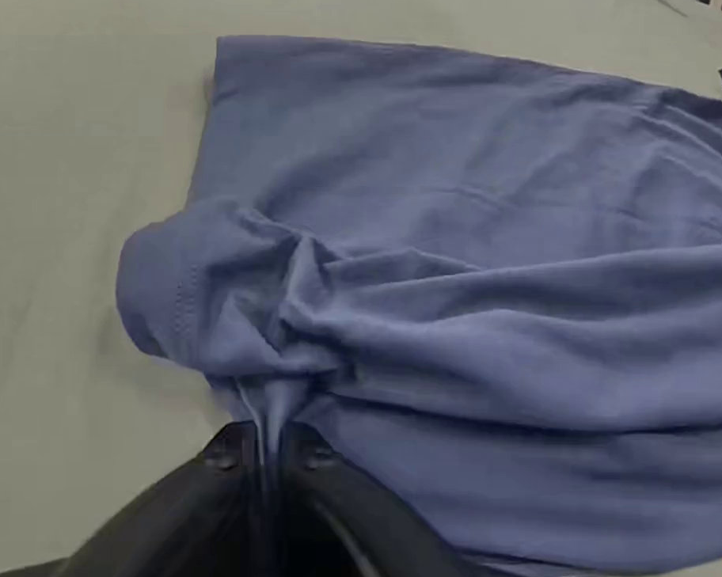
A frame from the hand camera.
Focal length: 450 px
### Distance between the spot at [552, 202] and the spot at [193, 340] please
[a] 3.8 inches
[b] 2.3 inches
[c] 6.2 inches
[c]

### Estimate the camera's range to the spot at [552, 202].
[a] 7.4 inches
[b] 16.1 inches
[a]

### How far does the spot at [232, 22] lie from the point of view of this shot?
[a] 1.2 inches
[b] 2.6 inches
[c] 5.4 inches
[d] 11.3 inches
[d]

